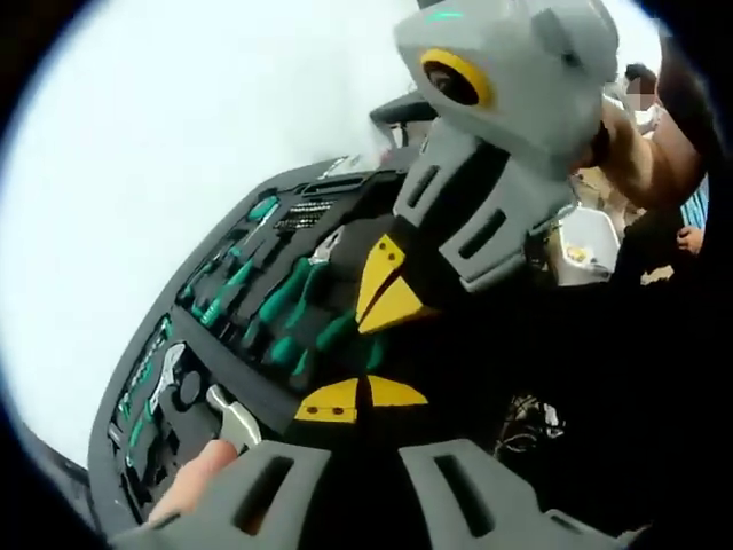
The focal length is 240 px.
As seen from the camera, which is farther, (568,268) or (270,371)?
(568,268)

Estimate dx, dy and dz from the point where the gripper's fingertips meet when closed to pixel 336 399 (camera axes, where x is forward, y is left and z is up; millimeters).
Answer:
(-38, 12, 1)

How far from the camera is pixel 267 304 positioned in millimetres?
204

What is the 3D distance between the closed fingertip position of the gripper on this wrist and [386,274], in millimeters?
52

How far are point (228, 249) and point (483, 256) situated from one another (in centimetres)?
35.8

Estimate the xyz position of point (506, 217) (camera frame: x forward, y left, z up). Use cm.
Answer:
(8.8, -5.7, 2.4)

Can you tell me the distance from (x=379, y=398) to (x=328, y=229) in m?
0.200

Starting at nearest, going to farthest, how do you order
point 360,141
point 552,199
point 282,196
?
point 552,199, point 282,196, point 360,141

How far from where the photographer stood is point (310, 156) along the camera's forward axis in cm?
80.2

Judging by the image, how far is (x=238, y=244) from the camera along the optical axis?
322mm

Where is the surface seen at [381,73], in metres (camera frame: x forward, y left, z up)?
(1.005, -0.056, 1.114)

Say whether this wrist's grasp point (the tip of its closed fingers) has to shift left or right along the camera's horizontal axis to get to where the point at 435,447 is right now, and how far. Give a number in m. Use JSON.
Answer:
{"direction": "right", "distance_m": 0.021}

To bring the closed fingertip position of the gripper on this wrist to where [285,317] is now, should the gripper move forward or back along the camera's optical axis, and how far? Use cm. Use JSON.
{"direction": "forward", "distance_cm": 6.2}

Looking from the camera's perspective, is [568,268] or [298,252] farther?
[568,268]

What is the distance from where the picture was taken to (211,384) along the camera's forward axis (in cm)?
15.7

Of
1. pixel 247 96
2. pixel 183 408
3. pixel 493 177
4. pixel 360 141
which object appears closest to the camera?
pixel 493 177

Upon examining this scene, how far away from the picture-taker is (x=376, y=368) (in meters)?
0.132

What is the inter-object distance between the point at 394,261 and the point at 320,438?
0.091 metres

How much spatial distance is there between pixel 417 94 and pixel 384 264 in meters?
1.346

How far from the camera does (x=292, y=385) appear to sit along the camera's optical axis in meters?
0.139

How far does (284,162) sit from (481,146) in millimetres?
778

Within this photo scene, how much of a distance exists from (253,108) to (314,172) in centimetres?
39.2

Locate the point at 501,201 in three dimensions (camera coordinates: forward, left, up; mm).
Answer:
(90, -55, 31)

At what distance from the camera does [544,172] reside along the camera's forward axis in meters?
0.068

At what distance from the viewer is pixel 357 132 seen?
38.40 inches

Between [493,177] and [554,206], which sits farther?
[493,177]

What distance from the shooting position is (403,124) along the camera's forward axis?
1.049 meters
